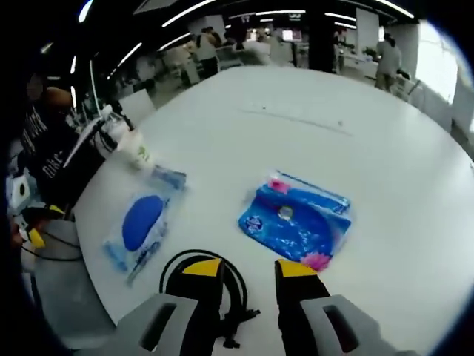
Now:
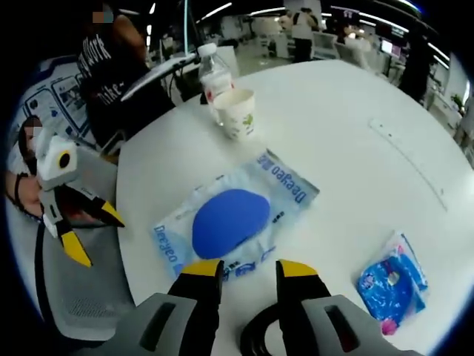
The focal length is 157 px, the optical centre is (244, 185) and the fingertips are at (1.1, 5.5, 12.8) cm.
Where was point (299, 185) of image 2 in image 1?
[173, 177]
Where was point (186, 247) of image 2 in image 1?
[122, 248]
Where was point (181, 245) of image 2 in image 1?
[119, 249]
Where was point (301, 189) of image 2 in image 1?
[175, 179]
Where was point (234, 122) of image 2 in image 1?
[132, 156]
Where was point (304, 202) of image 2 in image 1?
[181, 186]
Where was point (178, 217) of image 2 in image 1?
[114, 231]
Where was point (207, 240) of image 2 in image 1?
[131, 238]
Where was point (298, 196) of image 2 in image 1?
[174, 184]
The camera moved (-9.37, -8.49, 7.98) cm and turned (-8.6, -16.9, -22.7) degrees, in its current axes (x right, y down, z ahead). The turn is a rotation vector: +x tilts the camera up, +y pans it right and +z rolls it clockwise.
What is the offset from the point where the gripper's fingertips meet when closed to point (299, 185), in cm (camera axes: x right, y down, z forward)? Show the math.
In image 1: (173, 177)
Lens distortion: too large to triangulate
Estimated depth ~ 18.9 cm
Right of the camera ~ 6.9 cm
Down from the camera ~ 0.1 cm
Offset = (right, down, depth) - fingertips = (6.9, 0.1, 18.9) - (1.1, 5.5, 12.8) = (5.8, -5.4, 6.1) cm
Is that point where the fingertips would close? no
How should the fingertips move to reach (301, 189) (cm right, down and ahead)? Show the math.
In image 1: (175, 179)
Lens distortion: too large to triangulate
Estimated depth ~ 18.7 cm
Right of the camera ~ 7.0 cm
Down from the camera ~ 0.5 cm
Offset = (right, down, depth) - fingertips = (7.0, 0.5, 18.7) - (1.1, 5.5, 12.8) = (5.9, -5.0, 5.9) cm
Is that point where the fingertips would close? no
